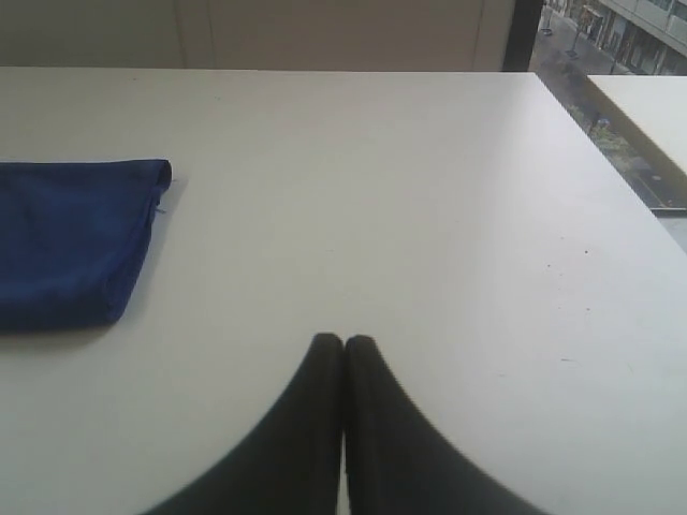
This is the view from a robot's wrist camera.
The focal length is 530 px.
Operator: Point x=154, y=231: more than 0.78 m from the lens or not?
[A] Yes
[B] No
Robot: B
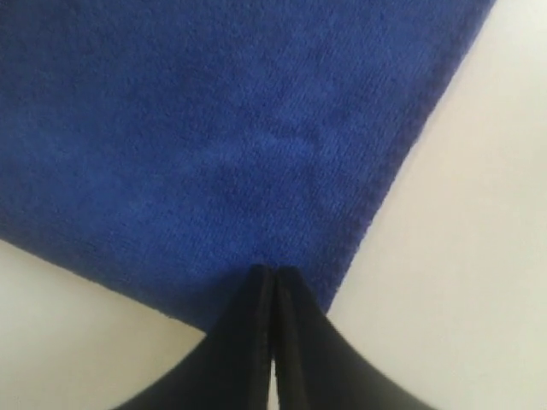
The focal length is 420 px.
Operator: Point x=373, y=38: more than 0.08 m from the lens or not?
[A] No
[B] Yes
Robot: B
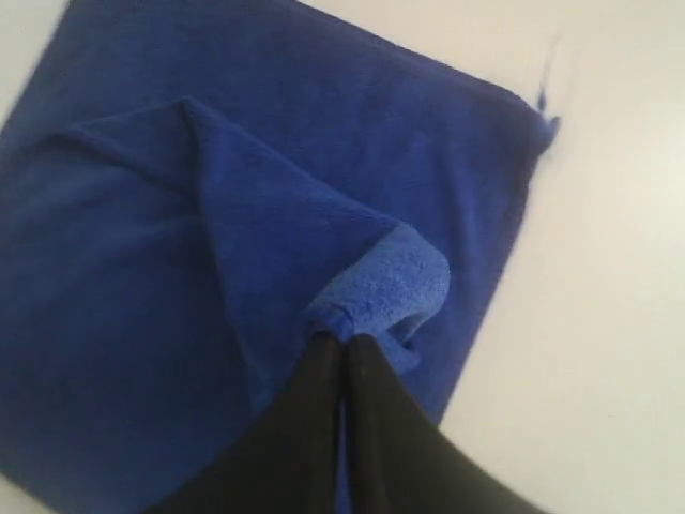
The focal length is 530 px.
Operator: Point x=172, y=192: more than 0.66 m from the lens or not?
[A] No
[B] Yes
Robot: A
